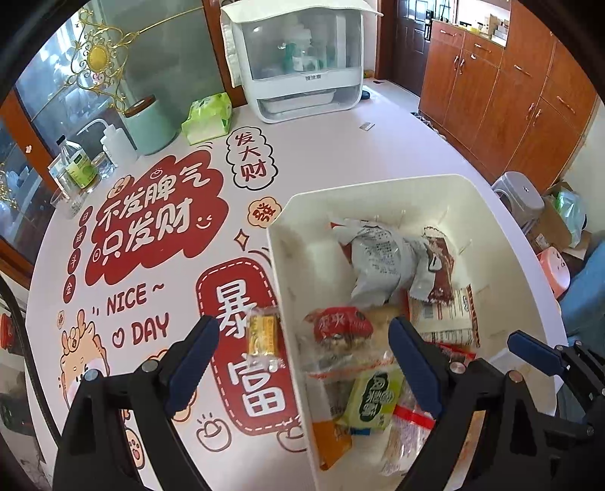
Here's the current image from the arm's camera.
Operator: Estimate how far from the lens the spot at pixel (x=163, y=315) is.
A. 1.4 in
B. 10.1 in
C. 5.3 in
D. 2.7 in
Robot: B
Operator: Estimate how far from the lens the spot at pixel (x=187, y=290) is.
A. 5.1 in
B. 10.7 in
Robot: B
Operator: Estimate how far from the lens the spot at pixel (x=235, y=390) is.
A. 5.3 in
B. 8.3 in
C. 3.3 in
Robot: B
Operator: Estimate how far from the lens the spot at pixel (x=194, y=221) is.
A. 20.1 in
B. 5.3 in
C. 8.2 in
D. 12.9 in
Robot: D
Operator: Estimate how far from the lens the spot at pixel (x=438, y=359) is.
A. 4.2 in
B. 2.8 in
Robot: B
Operator: Estimate how far from the lens the spot at pixel (x=498, y=226) is.
A. 4.1 in
B. 12.6 in
C. 2.3 in
D. 7.2 in
Robot: D
Operator: What depth would a depth sensor at the camera report for the spot at pixel (x=133, y=380)?
A. 1.4 in
B. 2.3 in
Robot: B
